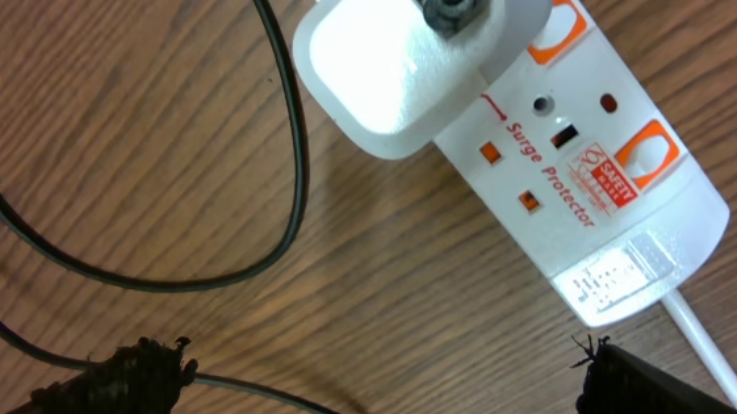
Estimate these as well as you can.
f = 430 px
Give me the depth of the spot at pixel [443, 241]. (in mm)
Roughly 186mm.
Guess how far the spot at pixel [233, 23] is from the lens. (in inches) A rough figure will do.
It's 7in away.
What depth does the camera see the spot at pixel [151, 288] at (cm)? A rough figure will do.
Depth: 22cm.
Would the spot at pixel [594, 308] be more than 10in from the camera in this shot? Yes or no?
No.
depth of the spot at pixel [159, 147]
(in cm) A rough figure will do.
20cm, roughly.
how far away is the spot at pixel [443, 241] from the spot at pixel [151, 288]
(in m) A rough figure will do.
Around 0.15m, point to point.
